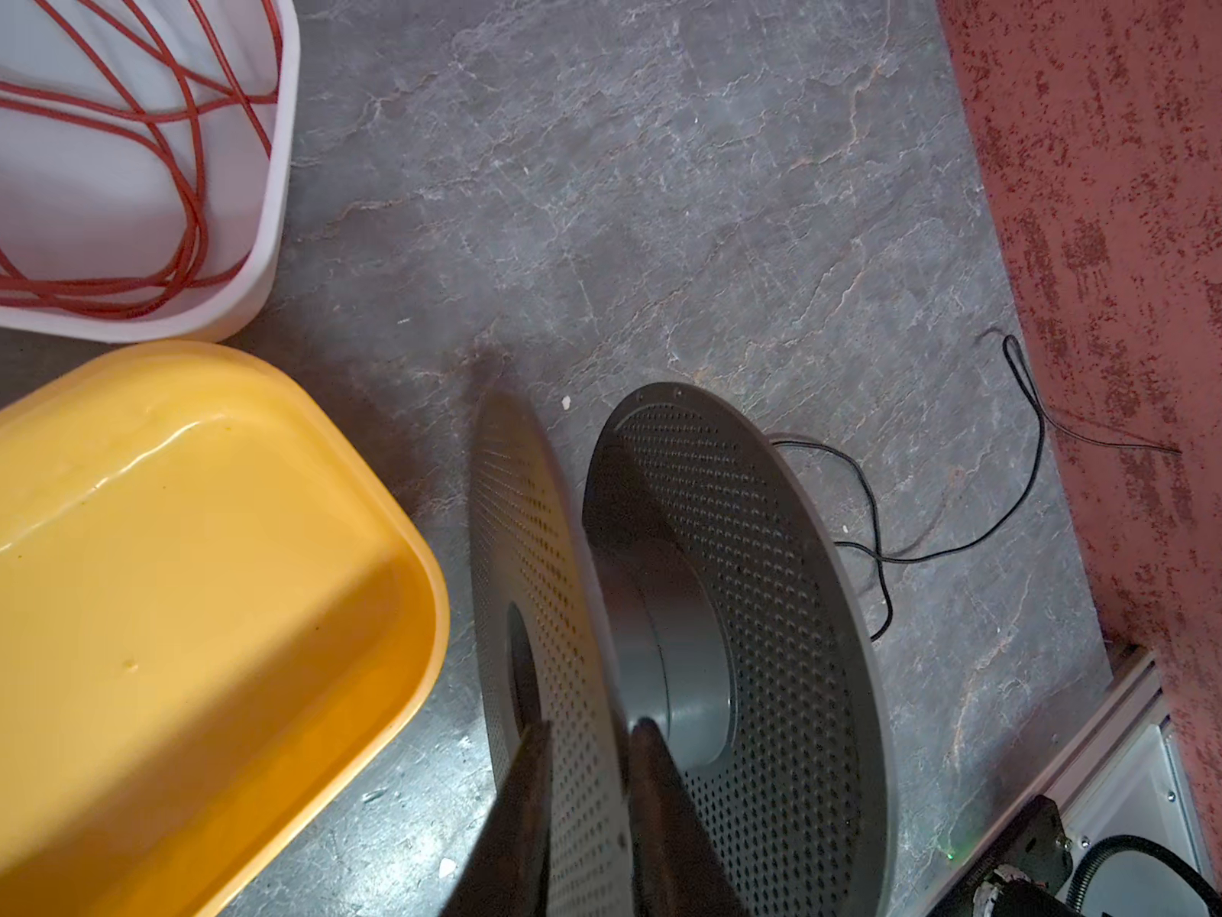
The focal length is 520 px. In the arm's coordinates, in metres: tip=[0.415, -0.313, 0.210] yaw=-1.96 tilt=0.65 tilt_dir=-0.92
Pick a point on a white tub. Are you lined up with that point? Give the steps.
White tub: pixel (276, 157)
Where the gripper would land if lowered straight down: (450, 589)
Offset right in the picture: about -0.076 m
Offset up in the picture: about 0.165 m
Picture right, in the arm's axes = (cos(yaw), sin(yaw)) = (cos(-1.96), sin(-1.96)) = (-0.379, -0.925)
Picture up, in the arm's axes = (-sin(yaw), cos(yaw)) = (0.925, -0.379)
Move = offset right * picture right + offset up * picture up = -0.076 * (-0.379, -0.925) + 0.165 * (0.925, -0.379) = (0.181, 0.008) m
Goal = tip + move = (0.415, -0.313) + (0.181, 0.008) = (0.596, -0.305) m
Distance to move = sqrt(0.181^2 + 0.008^2) = 0.181 m
Lined up (within 0.02 m)? 0.181 >= 0.02, so no
